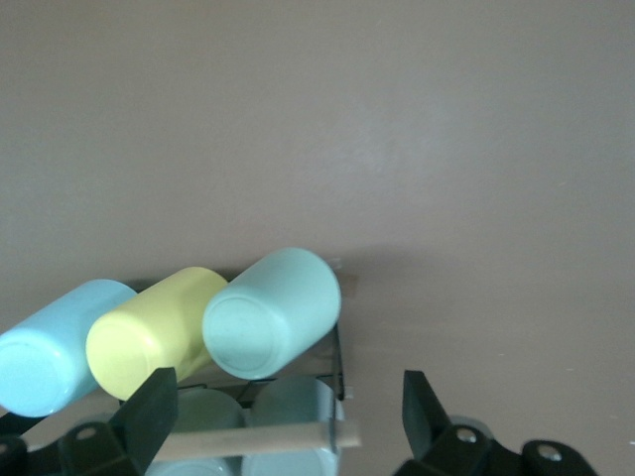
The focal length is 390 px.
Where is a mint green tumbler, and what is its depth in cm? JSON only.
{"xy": [281, 306], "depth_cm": 21.7}
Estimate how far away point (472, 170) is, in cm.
36.3
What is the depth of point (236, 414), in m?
0.297
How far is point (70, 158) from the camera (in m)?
0.375
